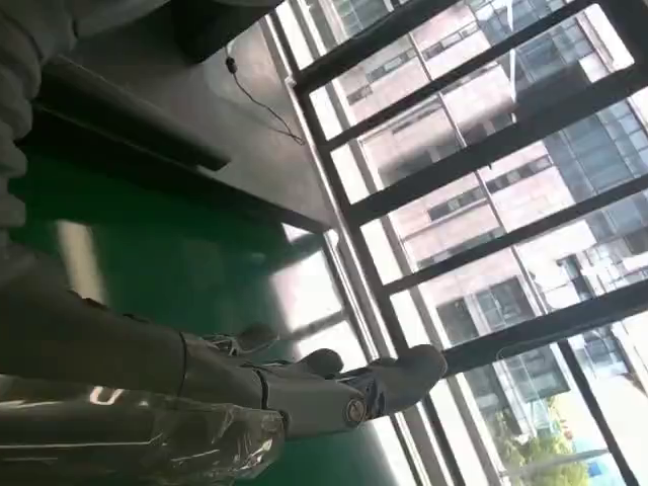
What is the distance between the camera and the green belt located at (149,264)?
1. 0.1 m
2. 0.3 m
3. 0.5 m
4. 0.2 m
3
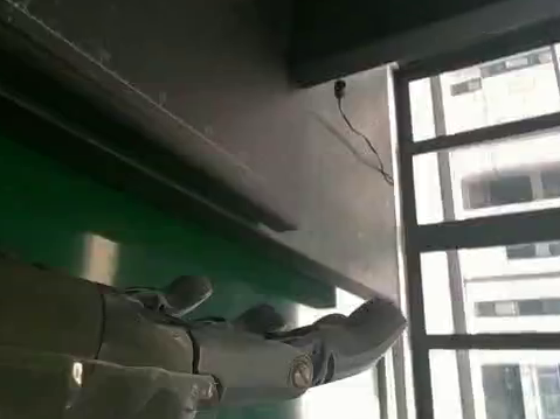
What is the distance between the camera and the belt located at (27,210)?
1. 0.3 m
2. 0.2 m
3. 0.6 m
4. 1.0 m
1
